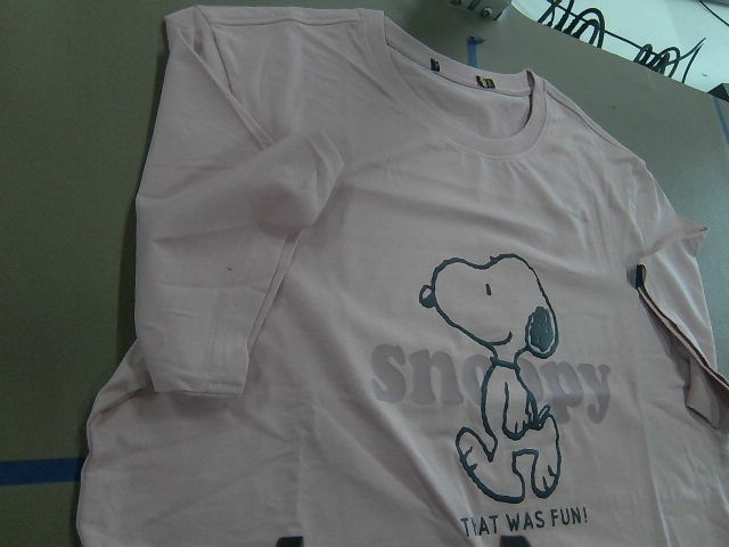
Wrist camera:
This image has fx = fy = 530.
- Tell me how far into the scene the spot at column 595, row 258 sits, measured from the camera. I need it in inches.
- 17.9 inches.
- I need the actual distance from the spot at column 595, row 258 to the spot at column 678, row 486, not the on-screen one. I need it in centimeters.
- About 19.0 centimeters.
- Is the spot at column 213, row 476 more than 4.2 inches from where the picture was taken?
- yes
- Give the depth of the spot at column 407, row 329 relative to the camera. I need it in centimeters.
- It's roughly 34.3 centimeters from the lens.
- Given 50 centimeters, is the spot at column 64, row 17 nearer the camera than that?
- yes
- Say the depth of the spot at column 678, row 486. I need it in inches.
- It's about 16.1 inches away.
